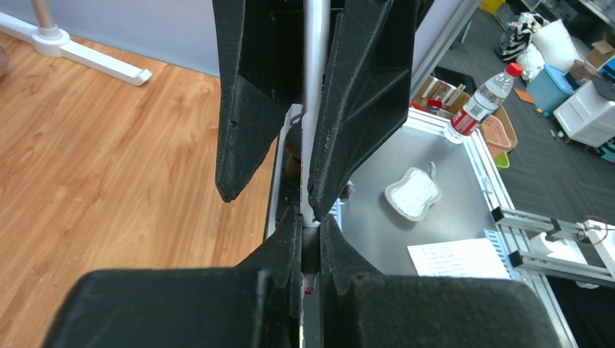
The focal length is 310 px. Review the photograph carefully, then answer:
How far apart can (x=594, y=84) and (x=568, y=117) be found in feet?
1.083

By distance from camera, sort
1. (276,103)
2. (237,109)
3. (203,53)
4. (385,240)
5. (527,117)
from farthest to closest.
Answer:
(527,117) → (203,53) → (385,240) → (276,103) → (237,109)

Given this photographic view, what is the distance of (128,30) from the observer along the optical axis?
2.268 feet

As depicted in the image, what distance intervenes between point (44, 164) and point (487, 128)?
2.217 metres

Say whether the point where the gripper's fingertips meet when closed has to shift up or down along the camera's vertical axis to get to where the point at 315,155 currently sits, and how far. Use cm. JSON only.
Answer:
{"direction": "up", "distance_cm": 2.6}

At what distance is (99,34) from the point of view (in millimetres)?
698

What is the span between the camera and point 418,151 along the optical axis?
0.770 meters

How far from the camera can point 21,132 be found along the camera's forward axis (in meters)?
0.472

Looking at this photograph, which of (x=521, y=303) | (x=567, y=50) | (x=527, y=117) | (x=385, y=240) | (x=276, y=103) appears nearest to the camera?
(x=521, y=303)

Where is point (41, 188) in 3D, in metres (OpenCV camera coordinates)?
(-0.380, 0.015, 0.433)

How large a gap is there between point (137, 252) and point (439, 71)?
85.00 inches

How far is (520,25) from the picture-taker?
3678 millimetres

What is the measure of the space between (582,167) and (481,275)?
10.178 ft

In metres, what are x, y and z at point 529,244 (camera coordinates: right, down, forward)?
(0.484, 0.151, 0.694)

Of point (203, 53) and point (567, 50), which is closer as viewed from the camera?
point (203, 53)

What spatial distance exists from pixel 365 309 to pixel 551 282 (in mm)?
830

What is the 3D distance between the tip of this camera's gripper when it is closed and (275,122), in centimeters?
4.8

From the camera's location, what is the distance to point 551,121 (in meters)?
3.244

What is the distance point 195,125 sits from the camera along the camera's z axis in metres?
0.592

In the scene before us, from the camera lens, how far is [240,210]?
514 millimetres

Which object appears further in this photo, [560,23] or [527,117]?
[560,23]

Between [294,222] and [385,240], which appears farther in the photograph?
[385,240]

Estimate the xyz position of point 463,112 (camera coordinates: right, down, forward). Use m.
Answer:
(0.379, -0.163, 0.787)

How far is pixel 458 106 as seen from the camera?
1.834m

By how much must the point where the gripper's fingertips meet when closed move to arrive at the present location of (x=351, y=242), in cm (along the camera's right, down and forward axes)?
(6.8, 9.6, 39.8)

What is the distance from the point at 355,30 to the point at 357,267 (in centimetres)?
7.9

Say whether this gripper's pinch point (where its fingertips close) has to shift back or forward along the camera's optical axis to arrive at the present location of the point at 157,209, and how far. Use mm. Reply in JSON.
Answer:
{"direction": "forward", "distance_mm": 320}
